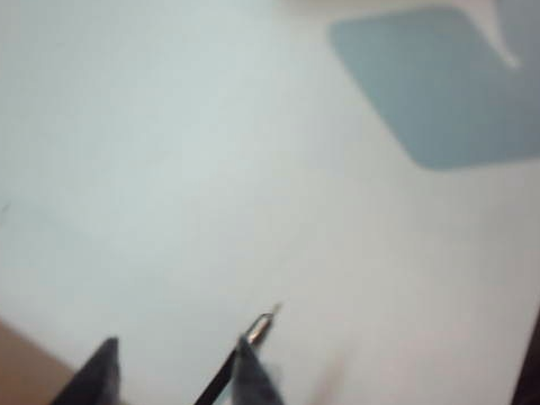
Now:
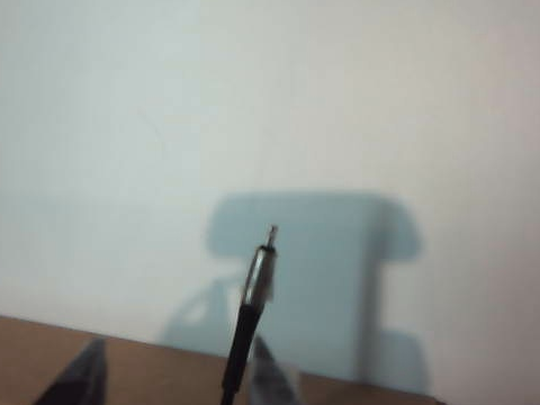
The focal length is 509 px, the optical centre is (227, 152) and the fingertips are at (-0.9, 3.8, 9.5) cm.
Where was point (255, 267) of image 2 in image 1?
[258, 324]
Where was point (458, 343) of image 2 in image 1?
out of view
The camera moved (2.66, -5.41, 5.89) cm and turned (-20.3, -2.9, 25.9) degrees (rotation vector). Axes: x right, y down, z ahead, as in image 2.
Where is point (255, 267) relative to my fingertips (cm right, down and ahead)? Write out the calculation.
In image 1: (258, 324)
Lens distortion: small
With the camera's turn undone = (258, 324) rotated by (20.3, 2.9, -25.9) degrees = (311, 109)
Parallax in y = 109 - 267 = -158 px
Pixels from centre = 109 - 152 = -43 px
Depth = (focal length × move down - pixels from centre × move ahead) / parallax = (509 × (-5.41) - (-43) × 5.89) / (-158) = (-2753.69 - (-253.27)) / (-158) = -2500.42 / (-158) = 15.8 cm
Right of the camera = (x - centre x) × depth / focal length = (255 - 227) × 15.8 / 509 = 0.9 cm
Down from the camera = (y - centre y) × depth / focal length = (267 - 152) × 15.8 / 509 = 3.6 cm
Offset = (right, down, depth) - fingertips = (0.9, 3.6, 15.8) - (-0.9, 3.8, 9.5) = (1.8, -0.2, 6.3) cm
Between the fingers? no
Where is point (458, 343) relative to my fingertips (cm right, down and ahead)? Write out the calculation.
In image 1: out of view, so can't triangulate
Depth ≈ 19.8 cm
Right of the camera = (x - centre x) × depth / focal length = (458 - 227) × 19.8 / 509 = 9.0 cm
Down from the camera = (y - centre y) × depth / focal length = (343 - 152) × 19.8 / 509 = 7.4 cm
Offset = (right, down, depth) - fingertips = (9.0, 7.4, 19.8) - (-0.9, 3.8, 9.5) = (9.9, 3.6, 10.3) cm
Between the fingers? no
